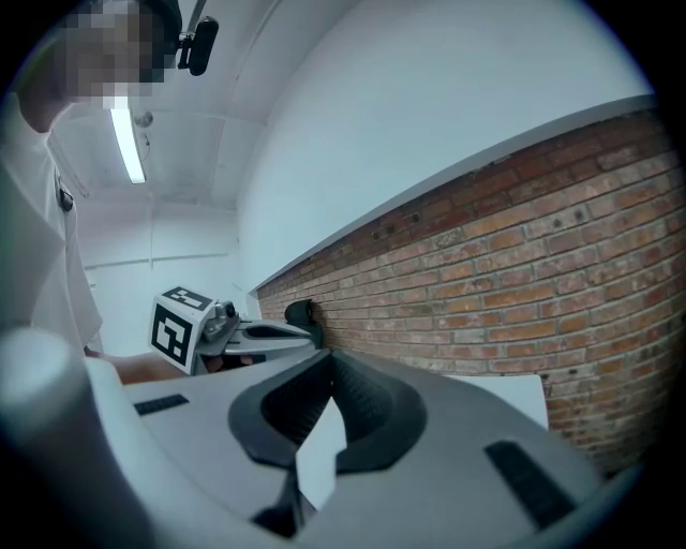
Operator: At what distance from the camera does pixel <235, 205> appear, in cm? Format: JSON
Robot: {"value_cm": 235.6}
Operator: At what distance from the camera does pixel <354, 334> appear, in cm? Format: JSON
Robot: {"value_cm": 84.7}
Operator: At what distance from the camera does pixel <358, 392> appear, in cm? Format: JSON
Robot: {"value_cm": 7.9}
Operator: At what distance from the camera does pixel <437, 169> appear, in cm? Format: JSON
Robot: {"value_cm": 36.2}
Operator: At what distance from the camera does pixel <354, 151> appear, in cm? Format: JSON
Robot: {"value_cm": 55.3}
Operator: At what distance from the camera does pixel <337, 148> appear, in cm? Format: JSON
Robot: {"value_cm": 61.5}
